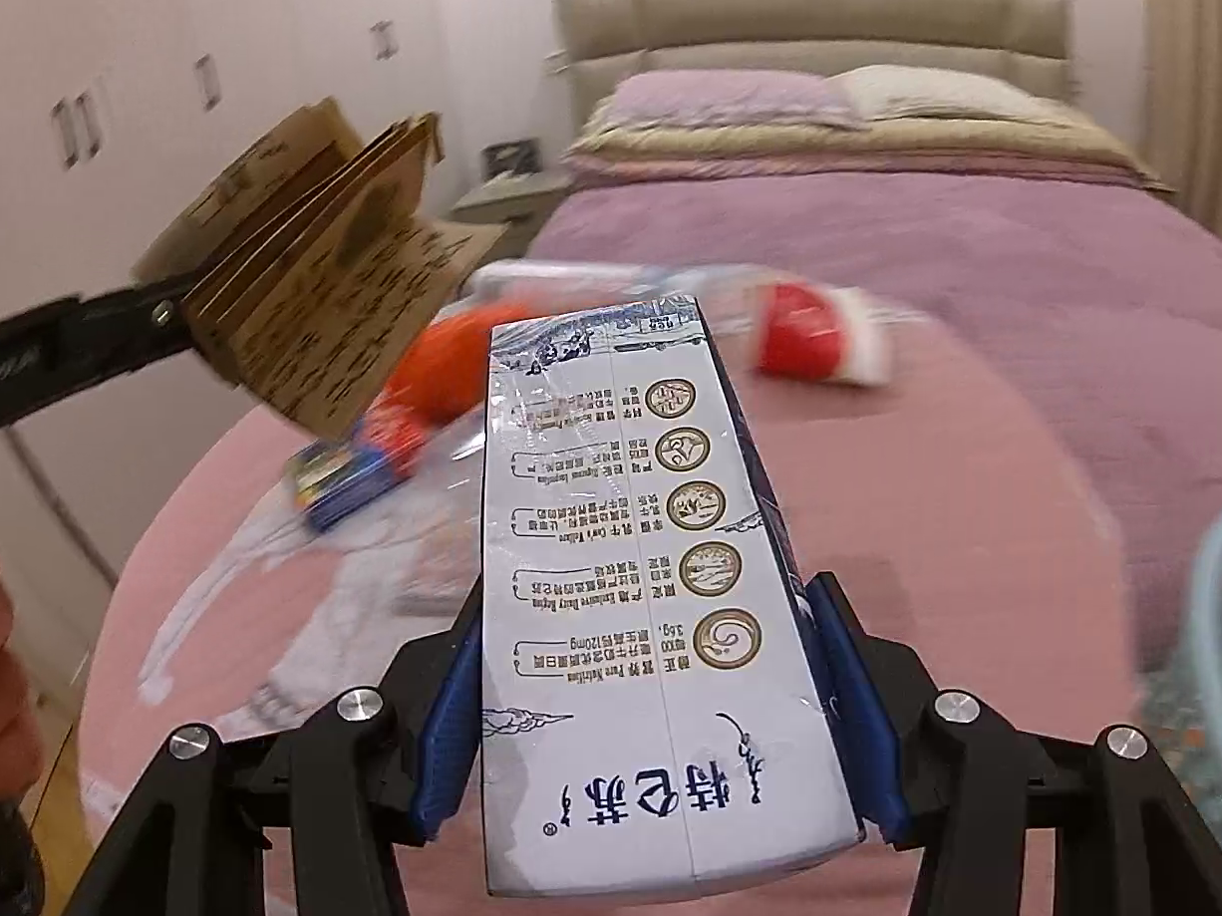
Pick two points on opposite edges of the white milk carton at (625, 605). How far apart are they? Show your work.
Physical size ≈ 5.3 cm
Edges: (483, 631), (793, 576)
Size in the image = √((793 - 483)² + (631 - 576)²) = 315 px
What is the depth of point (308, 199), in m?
0.121
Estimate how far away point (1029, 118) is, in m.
1.352
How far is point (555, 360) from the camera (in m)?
0.144
